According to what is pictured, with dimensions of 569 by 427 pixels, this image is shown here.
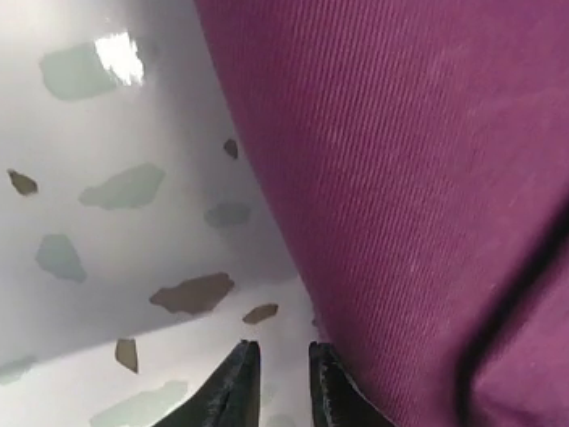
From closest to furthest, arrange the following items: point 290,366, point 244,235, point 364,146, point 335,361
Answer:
point 364,146, point 335,361, point 244,235, point 290,366

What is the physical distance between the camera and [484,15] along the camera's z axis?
0.10m

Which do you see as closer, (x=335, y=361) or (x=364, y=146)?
(x=364, y=146)

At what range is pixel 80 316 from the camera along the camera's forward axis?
0.463 ft

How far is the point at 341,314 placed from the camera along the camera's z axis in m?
0.12

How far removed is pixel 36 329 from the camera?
137 millimetres

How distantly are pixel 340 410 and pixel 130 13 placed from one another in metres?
0.08

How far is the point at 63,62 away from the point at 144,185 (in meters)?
0.03

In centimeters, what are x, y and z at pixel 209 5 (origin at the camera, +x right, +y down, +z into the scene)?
(-1.1, -3.1, 9.7)

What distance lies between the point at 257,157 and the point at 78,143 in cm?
3.6

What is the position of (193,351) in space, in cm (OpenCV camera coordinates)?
(-2.4, 3.6, 16.3)

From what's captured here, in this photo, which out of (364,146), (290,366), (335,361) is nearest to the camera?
(364,146)

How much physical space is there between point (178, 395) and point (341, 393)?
0.255 ft

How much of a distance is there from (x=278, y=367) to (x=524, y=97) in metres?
0.11

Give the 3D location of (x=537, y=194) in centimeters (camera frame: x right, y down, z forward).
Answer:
(4.9, -0.4, 12.0)

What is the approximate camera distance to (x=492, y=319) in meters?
0.13

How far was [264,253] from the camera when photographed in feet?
0.52

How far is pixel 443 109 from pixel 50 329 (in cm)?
9.5

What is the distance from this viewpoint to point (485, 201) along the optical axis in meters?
0.11

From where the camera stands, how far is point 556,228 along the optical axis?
12.7 cm

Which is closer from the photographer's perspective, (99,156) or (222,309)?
(99,156)

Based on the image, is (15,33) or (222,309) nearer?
(15,33)

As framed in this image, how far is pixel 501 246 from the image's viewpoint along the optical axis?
121mm
